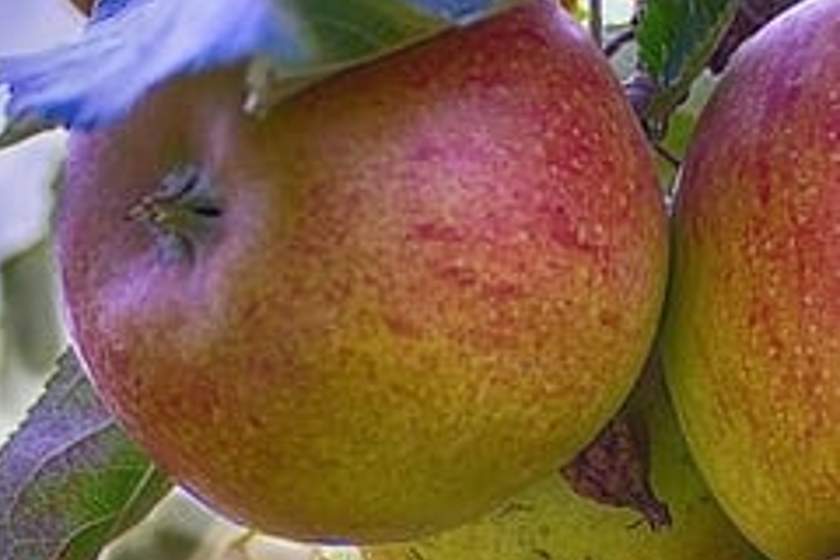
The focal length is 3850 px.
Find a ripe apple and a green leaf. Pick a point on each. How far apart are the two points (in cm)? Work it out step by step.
Ripe apple: at (369, 278), depth ≈ 44.7 cm
Green leaf: at (54, 544), depth ≈ 54.0 cm
Difference in the image plane ≈ 5.2 cm
Depth difference = 54.0 − 44.7 = 9.3 cm
Distance = √(difference in the image plane² + depth difference²) = √(5.2² + 9.3²) = 10.7 cm
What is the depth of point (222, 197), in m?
0.450
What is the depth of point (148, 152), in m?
0.461
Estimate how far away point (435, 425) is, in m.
0.458
